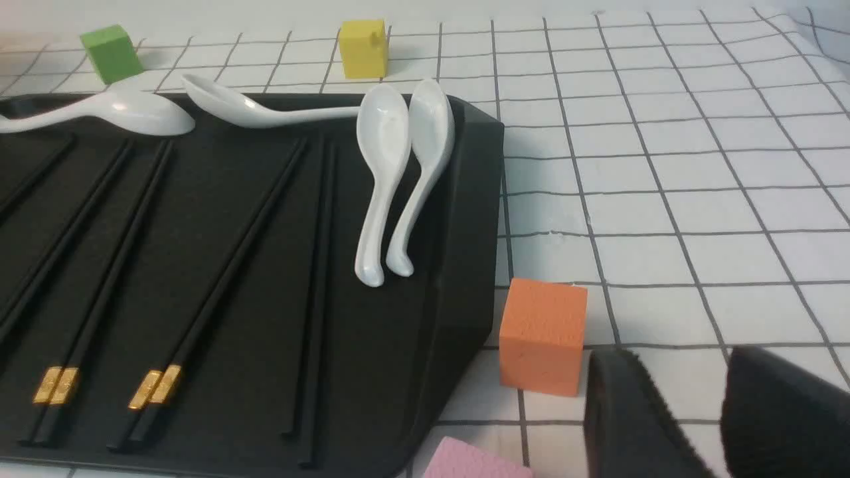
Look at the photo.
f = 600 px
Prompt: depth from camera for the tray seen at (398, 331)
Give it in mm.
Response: 313 millimeters.

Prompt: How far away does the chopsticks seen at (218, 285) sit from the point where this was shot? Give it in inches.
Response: 13.7 inches.

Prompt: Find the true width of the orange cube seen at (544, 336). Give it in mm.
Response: 36 millimeters.

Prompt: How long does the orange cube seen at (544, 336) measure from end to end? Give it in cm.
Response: 5.1 centimeters.

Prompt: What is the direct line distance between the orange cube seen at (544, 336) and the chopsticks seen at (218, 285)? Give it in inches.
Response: 7.6 inches.

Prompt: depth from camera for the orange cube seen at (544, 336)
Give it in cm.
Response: 25.9 centimeters.

